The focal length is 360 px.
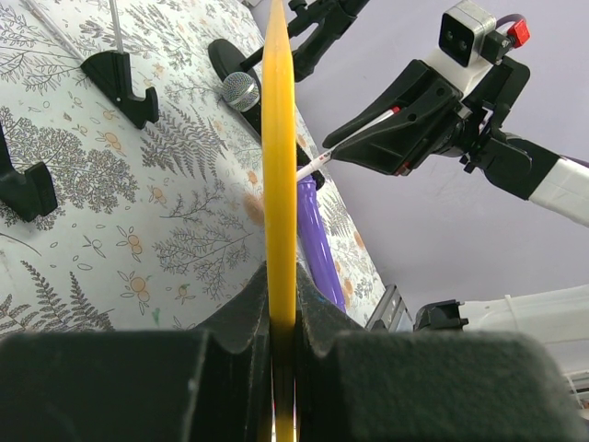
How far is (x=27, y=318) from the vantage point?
200 millimetres

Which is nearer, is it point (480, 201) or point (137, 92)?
point (137, 92)

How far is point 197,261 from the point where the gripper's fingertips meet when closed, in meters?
0.201

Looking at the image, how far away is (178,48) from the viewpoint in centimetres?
47.3

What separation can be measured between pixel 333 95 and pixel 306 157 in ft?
1.010

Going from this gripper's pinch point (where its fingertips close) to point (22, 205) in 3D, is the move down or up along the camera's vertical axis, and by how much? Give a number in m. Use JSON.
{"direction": "up", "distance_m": 0.029}

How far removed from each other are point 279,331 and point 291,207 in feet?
0.109

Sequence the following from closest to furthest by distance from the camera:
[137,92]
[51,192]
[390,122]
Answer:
[51,192] → [390,122] → [137,92]

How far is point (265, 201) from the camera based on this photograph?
0.244 feet

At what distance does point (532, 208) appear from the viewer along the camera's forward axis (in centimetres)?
68.8

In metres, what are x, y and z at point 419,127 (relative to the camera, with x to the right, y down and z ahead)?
(0.125, -0.091, 0.339)

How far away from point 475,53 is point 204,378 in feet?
1.212

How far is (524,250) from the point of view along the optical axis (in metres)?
0.704

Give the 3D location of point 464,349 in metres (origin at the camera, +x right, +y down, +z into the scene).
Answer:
(0.016, 0.011, 0.033)

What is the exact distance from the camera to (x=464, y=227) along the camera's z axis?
29.23 inches

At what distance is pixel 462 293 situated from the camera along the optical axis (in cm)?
76.5

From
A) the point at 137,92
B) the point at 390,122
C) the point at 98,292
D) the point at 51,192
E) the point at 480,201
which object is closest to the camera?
the point at 51,192

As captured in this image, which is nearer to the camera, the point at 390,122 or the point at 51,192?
the point at 51,192

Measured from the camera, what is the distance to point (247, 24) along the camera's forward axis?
0.757 m

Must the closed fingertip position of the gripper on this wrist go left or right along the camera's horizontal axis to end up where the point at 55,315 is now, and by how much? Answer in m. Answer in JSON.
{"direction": "left", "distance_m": 0.137}

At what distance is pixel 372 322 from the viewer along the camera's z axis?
24.80 inches

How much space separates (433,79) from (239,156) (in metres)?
0.254

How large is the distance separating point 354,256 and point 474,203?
272mm

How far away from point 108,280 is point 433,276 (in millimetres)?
698

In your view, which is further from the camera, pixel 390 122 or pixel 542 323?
pixel 542 323

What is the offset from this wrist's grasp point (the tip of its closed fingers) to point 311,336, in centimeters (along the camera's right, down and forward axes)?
(0.6, 0.5, -7.4)

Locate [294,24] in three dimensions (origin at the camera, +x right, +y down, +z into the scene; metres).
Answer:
(0.010, -0.294, 0.528)
